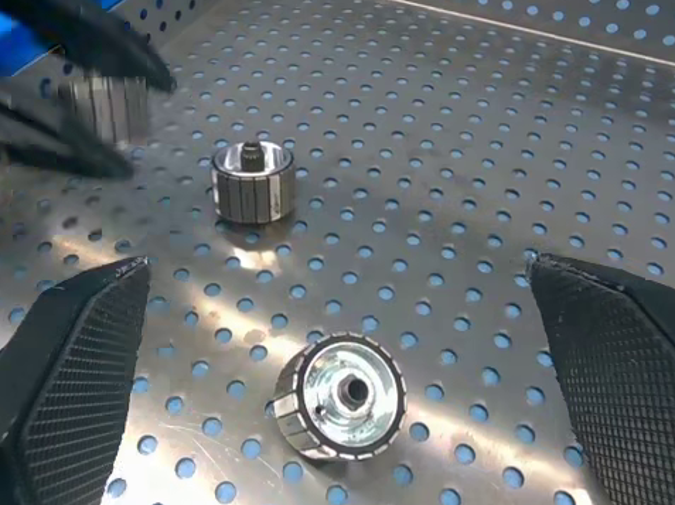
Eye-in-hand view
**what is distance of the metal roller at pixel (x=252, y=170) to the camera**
249 millimeters

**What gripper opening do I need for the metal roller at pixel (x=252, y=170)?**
35 millimeters

